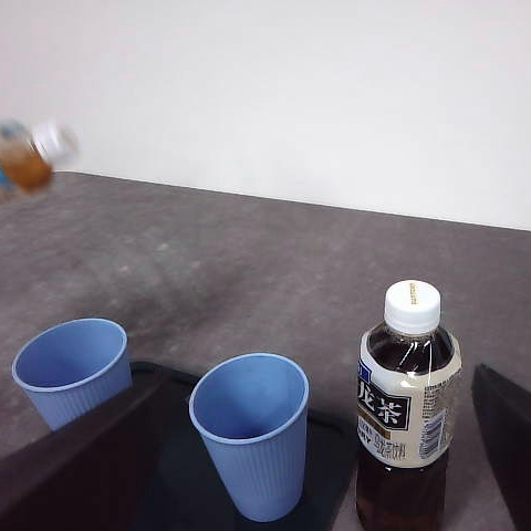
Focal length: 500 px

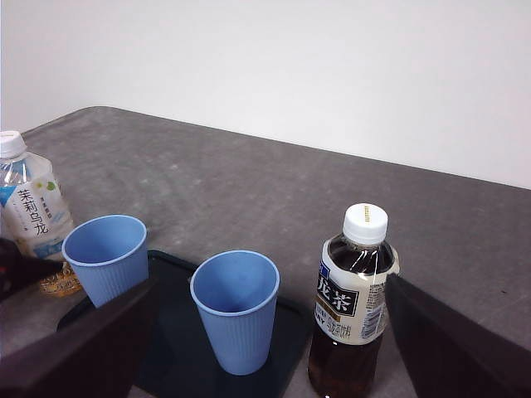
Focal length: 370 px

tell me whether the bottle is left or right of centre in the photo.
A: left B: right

A: left

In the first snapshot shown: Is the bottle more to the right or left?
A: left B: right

B: right

